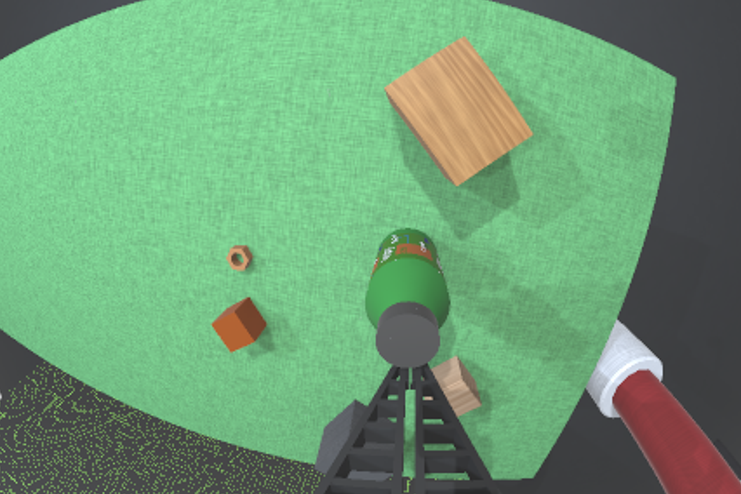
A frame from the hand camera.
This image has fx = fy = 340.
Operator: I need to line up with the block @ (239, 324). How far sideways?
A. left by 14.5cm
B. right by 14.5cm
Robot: A
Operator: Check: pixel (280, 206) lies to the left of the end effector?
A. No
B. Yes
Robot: B
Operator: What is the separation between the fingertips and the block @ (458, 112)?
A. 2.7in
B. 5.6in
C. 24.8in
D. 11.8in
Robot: B
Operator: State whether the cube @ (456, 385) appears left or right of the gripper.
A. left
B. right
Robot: B
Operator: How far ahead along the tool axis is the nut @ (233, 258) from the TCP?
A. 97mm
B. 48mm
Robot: A
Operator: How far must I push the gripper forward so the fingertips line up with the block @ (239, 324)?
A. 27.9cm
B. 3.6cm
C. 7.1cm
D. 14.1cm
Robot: C
